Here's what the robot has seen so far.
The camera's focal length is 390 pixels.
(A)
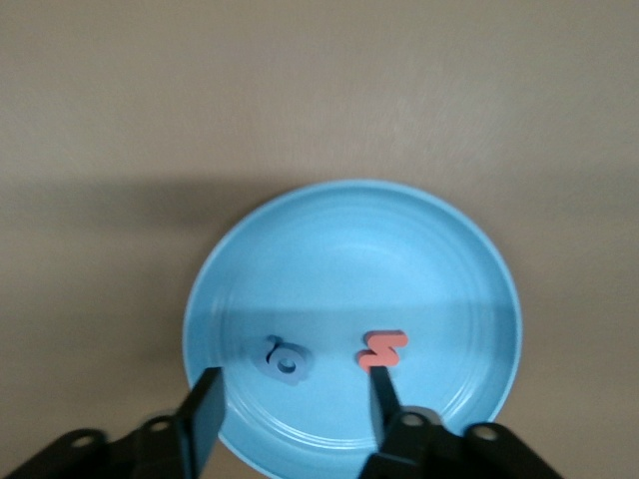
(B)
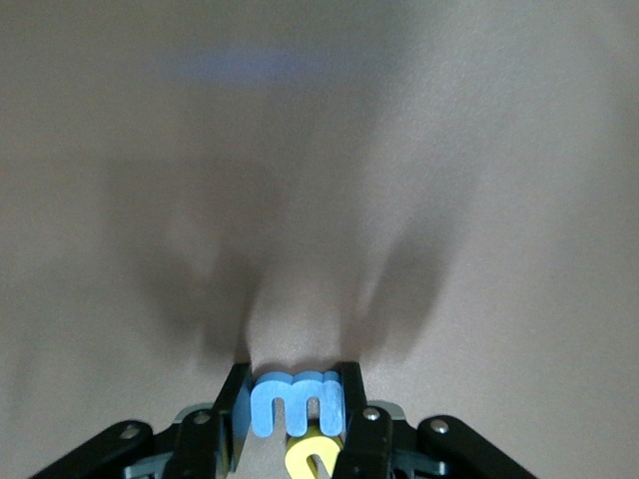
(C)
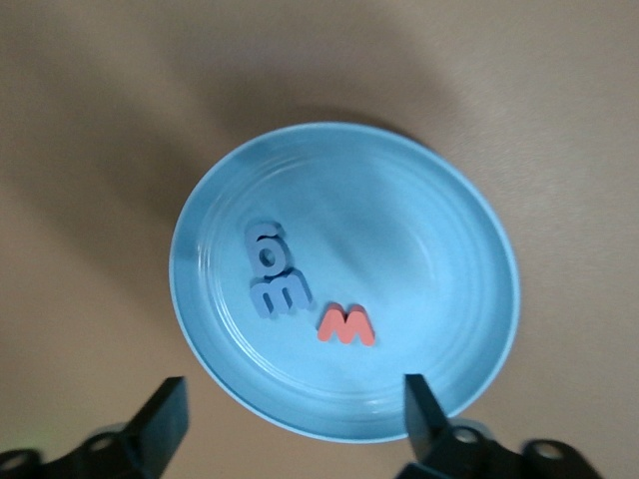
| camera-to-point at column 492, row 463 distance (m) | 0.099 |
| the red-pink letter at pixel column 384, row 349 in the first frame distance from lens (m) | 0.237 |
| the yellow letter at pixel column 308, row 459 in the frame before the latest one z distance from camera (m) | 0.158 |
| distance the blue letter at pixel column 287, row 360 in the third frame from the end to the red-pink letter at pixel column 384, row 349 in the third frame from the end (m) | 0.062 |
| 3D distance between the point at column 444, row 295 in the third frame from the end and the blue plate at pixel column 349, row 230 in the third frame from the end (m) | 0.072 |
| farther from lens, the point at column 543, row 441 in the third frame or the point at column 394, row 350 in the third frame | point at column 394, row 350 in the third frame |
